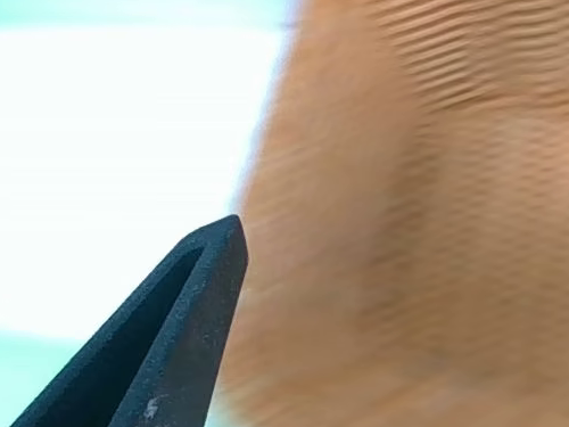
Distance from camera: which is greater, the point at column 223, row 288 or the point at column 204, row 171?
The point at column 204, row 171 is farther.
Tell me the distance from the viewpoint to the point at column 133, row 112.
The camera is 42.7 centimeters from the point at column 133, row 112.
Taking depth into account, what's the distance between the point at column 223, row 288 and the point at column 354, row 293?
I get 16.9 centimeters.
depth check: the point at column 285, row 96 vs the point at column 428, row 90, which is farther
The point at column 428, row 90 is farther.
